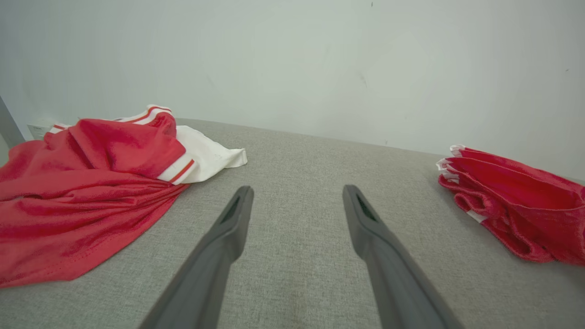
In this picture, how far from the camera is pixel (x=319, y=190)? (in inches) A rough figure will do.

About 11in.

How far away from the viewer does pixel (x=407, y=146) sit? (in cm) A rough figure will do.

About 70cm.

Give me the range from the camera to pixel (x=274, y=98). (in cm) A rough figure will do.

About 65cm.

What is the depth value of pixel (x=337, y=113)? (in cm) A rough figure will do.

About 66cm.

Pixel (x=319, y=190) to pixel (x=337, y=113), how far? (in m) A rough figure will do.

About 0.44m.

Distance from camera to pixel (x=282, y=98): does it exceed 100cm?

No.

